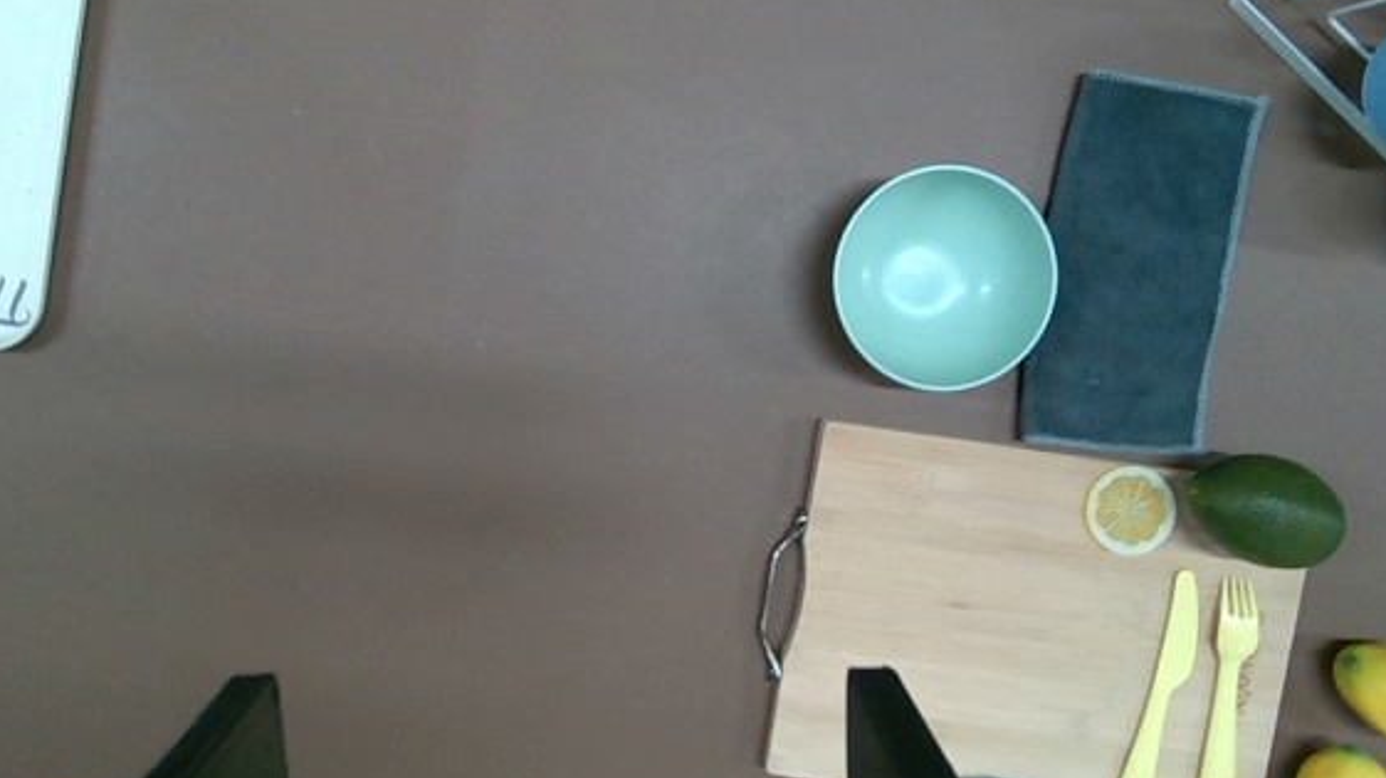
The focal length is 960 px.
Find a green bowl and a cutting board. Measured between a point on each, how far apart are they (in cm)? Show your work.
Green bowl: pixel (947, 265), depth ≈ 60.0 cm
Cutting board: pixel (957, 569), depth ≈ 61.6 cm
Difference in the image plane ≈ 19.6 cm
Depth difference = 61.6 − 60.0 = 1.6 cm
Straight-line distance = √(difference in the image plane² + depth difference²) = √(19.6² + 1.6²) = 19.7 cm
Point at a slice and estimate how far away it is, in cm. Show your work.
Position in the image: (1132, 507)
Edge pixels: (1085, 510), (1174, 510)
Size in pixels = 1174 − 1085 = 89 px
Actual size ≈ 5.8 cm
Distance = focal length × actual size ÷ size in pixels = 960 × 5.8 ÷ 89 = 62.6 cm
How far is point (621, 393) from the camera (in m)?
0.617
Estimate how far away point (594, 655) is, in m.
0.628
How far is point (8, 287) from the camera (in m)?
0.605
